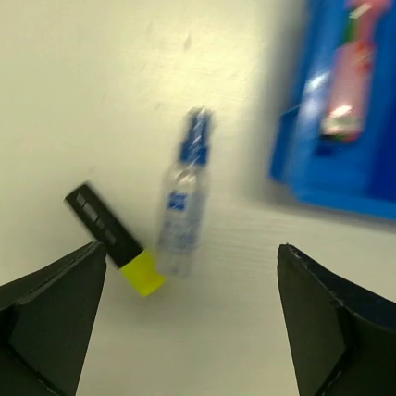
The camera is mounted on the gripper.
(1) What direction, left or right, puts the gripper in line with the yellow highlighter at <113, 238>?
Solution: Left, I think.
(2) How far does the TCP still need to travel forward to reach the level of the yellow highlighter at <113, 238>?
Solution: 86 mm.
